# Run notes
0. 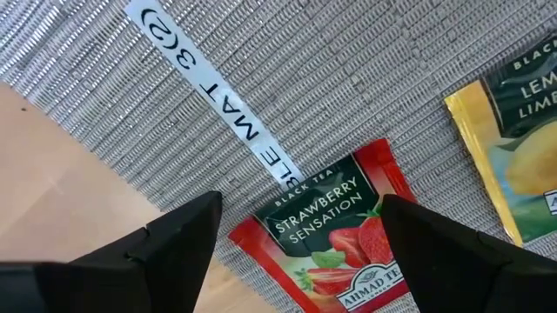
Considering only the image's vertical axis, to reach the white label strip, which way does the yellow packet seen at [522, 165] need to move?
Up.
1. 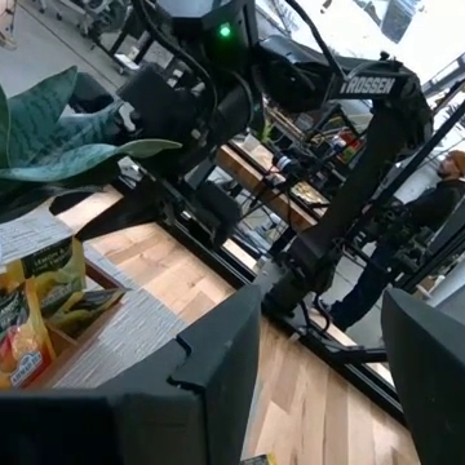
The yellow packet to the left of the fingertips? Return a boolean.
True
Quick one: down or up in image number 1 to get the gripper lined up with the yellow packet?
Down.
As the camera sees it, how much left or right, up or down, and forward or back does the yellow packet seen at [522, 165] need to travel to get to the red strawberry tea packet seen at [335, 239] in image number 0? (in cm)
Left: 5.7 cm, down: 2.7 cm and forward: 1.3 cm.
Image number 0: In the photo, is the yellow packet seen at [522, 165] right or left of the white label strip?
Right.
